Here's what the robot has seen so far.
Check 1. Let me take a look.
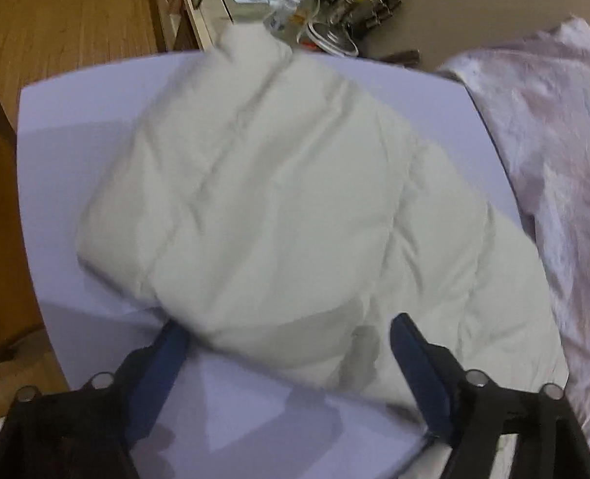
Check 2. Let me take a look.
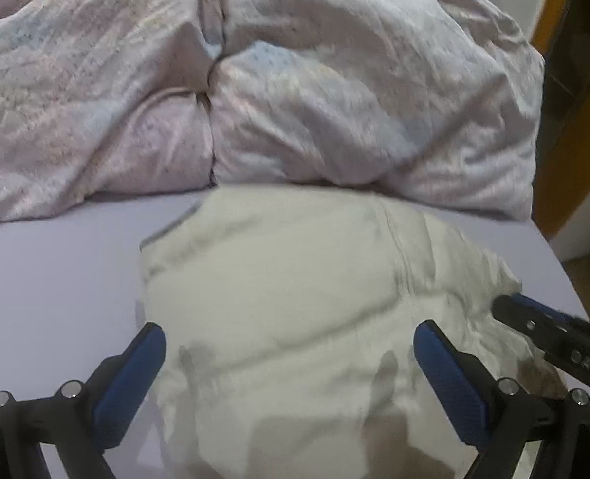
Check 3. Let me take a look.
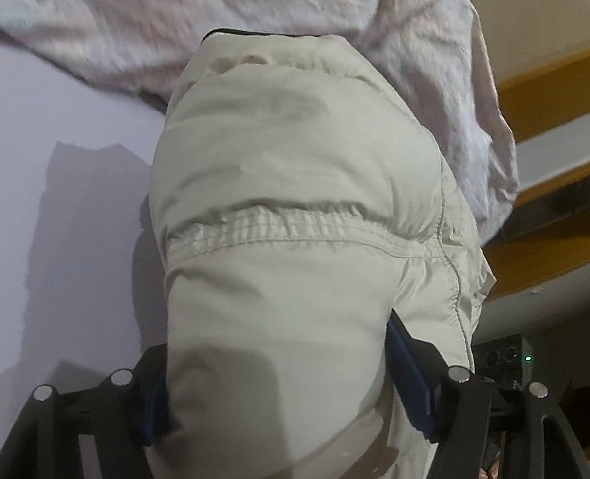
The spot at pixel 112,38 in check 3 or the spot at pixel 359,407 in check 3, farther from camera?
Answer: the spot at pixel 112,38 in check 3
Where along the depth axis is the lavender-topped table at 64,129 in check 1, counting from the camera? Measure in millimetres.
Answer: 111 millimetres
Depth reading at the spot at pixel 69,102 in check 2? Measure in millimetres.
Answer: 222 millimetres
